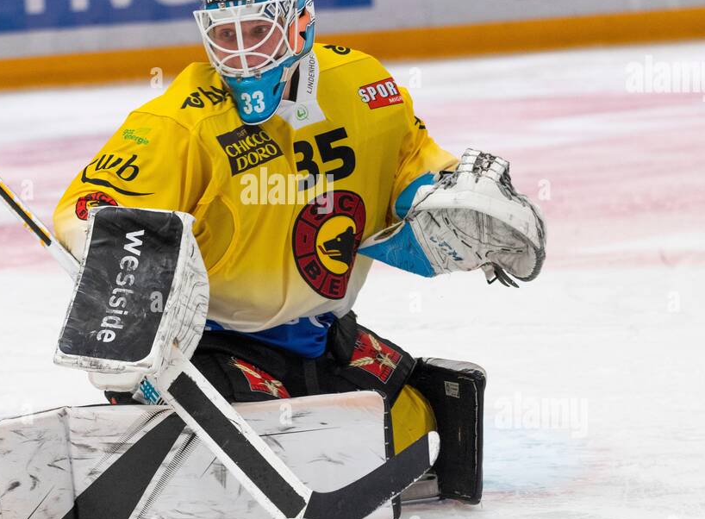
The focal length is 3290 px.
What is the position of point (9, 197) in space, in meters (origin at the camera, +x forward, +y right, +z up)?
(5.62, -0.59, 0.11)

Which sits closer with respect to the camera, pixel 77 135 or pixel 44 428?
pixel 44 428

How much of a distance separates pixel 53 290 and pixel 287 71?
3.99m

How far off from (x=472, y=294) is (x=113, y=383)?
4231 millimetres

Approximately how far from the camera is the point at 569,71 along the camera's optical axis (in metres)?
17.1

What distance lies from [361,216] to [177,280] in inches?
36.1

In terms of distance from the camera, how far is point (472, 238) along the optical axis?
5.73 meters

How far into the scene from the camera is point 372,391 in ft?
18.5

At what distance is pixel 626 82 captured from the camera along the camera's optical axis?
53.5 feet

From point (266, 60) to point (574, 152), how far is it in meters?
7.52

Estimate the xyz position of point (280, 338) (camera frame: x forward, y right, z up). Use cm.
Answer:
(591, -13, -14)

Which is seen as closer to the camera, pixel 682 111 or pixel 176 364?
pixel 176 364

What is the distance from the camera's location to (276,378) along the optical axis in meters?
5.85

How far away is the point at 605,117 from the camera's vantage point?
14505 mm

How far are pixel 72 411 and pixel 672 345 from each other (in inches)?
111

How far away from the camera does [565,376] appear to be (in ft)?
24.8

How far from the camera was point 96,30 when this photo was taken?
17903 millimetres

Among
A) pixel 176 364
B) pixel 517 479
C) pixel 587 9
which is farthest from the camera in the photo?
pixel 587 9

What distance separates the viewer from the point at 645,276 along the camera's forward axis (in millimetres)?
9379

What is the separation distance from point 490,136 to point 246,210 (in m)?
8.20

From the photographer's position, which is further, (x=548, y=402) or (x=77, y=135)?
(x=77, y=135)

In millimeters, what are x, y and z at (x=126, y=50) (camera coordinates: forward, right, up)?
(17985, -1240, 1145)

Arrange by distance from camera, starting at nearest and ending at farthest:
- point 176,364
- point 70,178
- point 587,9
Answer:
point 176,364 → point 70,178 → point 587,9
